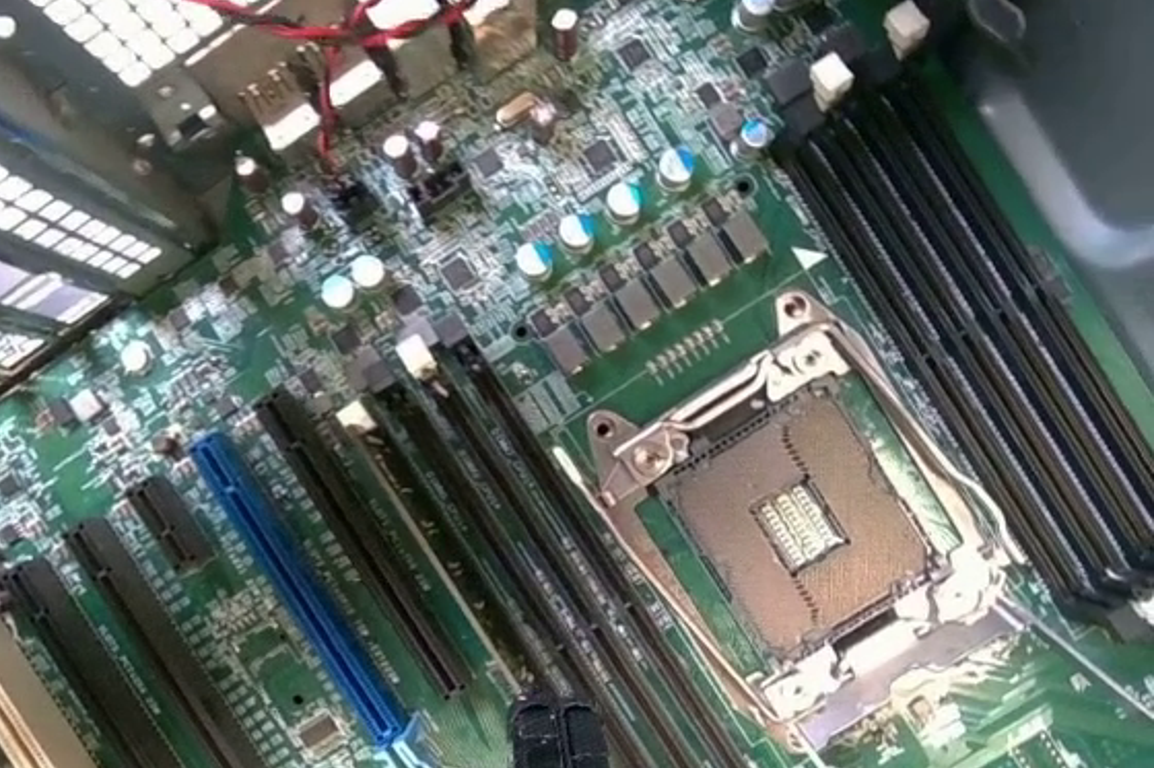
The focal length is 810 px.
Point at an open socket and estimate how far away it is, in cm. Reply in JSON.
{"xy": [804, 530], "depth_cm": 20.4}
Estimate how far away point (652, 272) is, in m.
0.198
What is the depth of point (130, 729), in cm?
21.2
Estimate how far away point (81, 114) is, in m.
0.164
